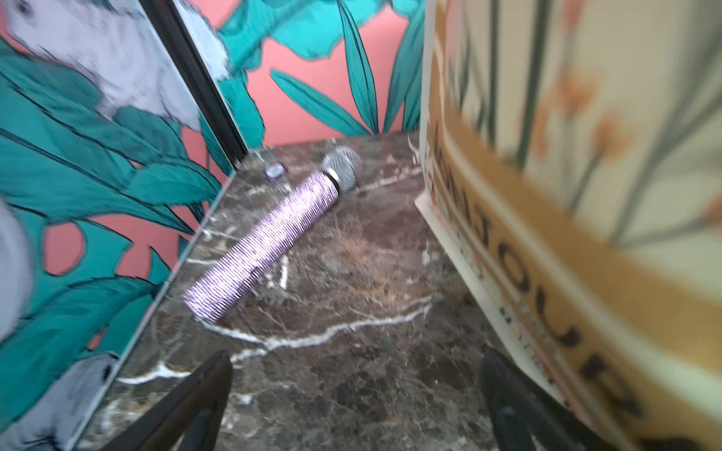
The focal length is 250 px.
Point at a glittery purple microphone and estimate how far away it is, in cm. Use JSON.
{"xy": [265, 241], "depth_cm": 26.3}
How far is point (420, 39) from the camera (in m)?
0.369
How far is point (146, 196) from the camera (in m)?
0.329
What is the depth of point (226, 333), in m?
0.237
